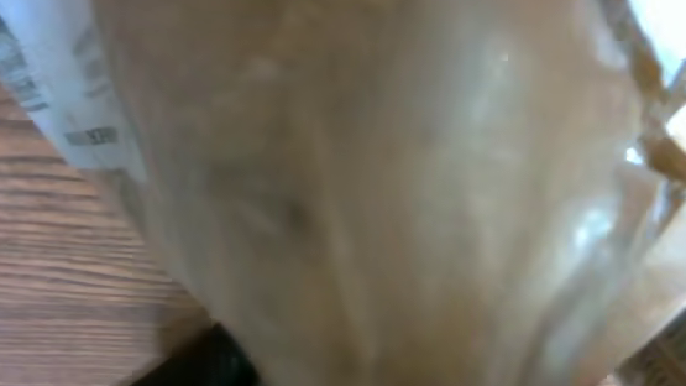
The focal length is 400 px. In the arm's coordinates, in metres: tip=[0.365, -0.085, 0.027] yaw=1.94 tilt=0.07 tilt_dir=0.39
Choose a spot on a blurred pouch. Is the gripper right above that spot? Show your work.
Blurred pouch: pixel (370, 184)
Going straight down, the gripper lands at: (368, 259)
Offset right in the image ≈ 0.000 m
Offset up in the image ≈ 0.019 m
Image right, in the arm's axes = (cos(yaw), sin(yaw)) = (cos(1.94), sin(1.94)) = (-0.361, 0.933)
Image up, in the arm's axes = (-sin(yaw), cos(yaw)) = (-0.933, -0.361)
Move = offset right × image right + offset up × image up = 0.000 × (-0.361, 0.933) + 0.019 × (-0.933, -0.361) = (-0.018, -0.007) m
New position = tip + move = (0.365, -0.085) + (-0.018, -0.007) = (0.347, -0.092) m
Length of the move = √((-0.018)² + (-0.007)²) = 0.019 m
Lined up (within 0.02 m)? 0.019 < 0.02, so yes
